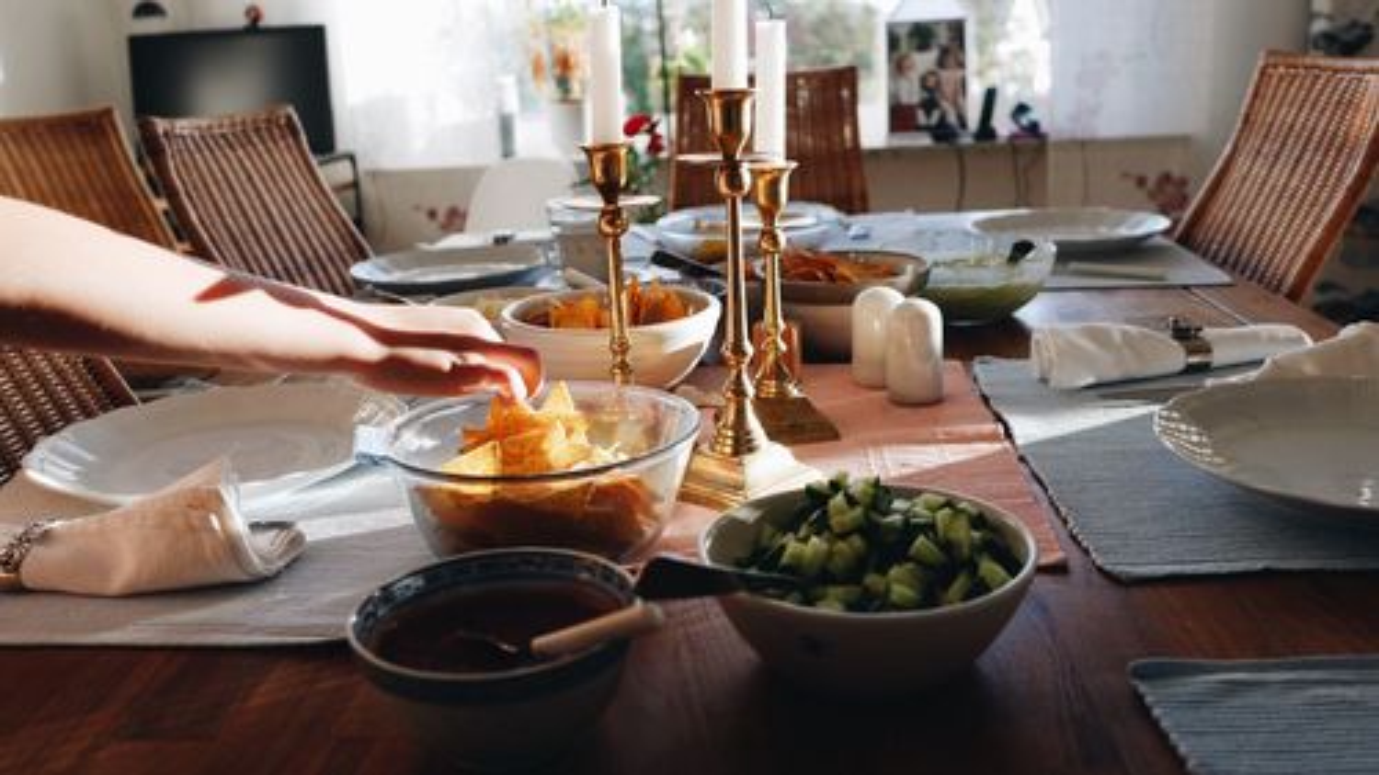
I'm curious how long the white dinner plate @ <208, 434> is. Reply in plain English.

Approximately 0.9 feet.

Estimate the actual length of the brass candlestick holder @ <737, 420>. Reply in plain English.

Looks like 0.9 feet.

Check which of the white ceramic bowl @ <864, 632> and the brass candlestick holder @ <737, 420> is farther from the camera. Reply in plain English.

The brass candlestick holder is deeper.

